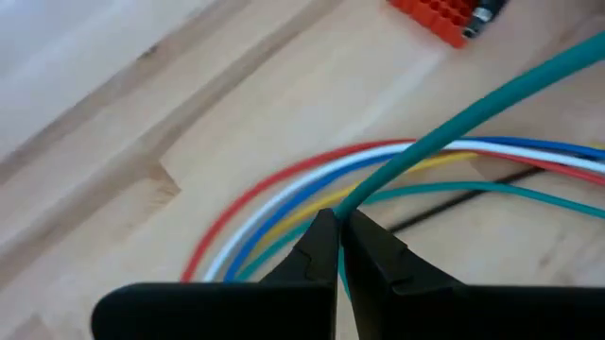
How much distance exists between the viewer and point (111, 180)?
179mm

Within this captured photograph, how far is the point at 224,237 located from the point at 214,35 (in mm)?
128

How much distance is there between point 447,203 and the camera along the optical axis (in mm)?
176

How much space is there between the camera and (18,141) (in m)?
0.184

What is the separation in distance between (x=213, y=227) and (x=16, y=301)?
4.48 inches

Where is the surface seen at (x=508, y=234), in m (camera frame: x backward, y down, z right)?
(-0.173, 0.035, 0.116)

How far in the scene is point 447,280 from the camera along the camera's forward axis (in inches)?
2.33

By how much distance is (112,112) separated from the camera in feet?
0.614

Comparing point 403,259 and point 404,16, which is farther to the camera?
point 404,16

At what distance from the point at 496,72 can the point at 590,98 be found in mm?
59

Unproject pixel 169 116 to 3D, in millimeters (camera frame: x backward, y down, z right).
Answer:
(-187, -34, -83)

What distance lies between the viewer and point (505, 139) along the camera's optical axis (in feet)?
0.580

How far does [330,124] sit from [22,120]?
18.9 cm

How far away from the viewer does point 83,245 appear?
17.3cm

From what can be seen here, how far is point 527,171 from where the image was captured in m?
0.179

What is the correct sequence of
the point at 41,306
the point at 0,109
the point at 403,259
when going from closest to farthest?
the point at 403,259, the point at 41,306, the point at 0,109

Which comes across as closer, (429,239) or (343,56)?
(429,239)
